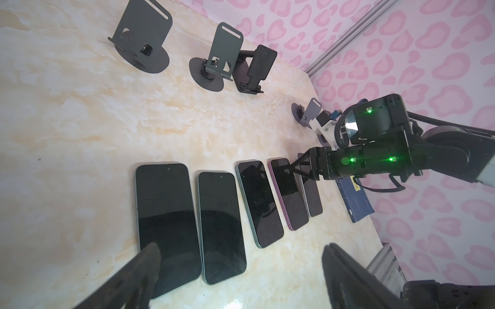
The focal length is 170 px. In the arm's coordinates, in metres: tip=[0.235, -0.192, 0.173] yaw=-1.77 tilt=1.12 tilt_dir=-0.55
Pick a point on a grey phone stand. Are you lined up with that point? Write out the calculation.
Grey phone stand: at (212, 70)
Where the gripper would land if it went straight down: (158, 262)
Offset right in the picture: about 0.019 m
Offset up in the picture: about 0.305 m
Picture right, in the arm's axes = (cos(yaw), sin(yaw)) = (cos(-1.77), sin(-1.77)) = (-0.198, -0.980)
Picture up, in the arm's axes = (-sin(yaw), cos(yaw)) = (0.980, -0.198)
Move = offset right * picture right + offset up * picture up = 0.019 * (-0.198, -0.980) + 0.305 * (0.980, -0.198) = (0.295, -0.079) m
New position = tip + move = (0.235, -0.192) + (0.295, -0.079) = (0.530, -0.271) m
Length of the move = sqrt(0.295^2 + (-0.079)^2) = 0.305 m
Lined up (within 0.02 m)? 0.305 >= 0.02, so no
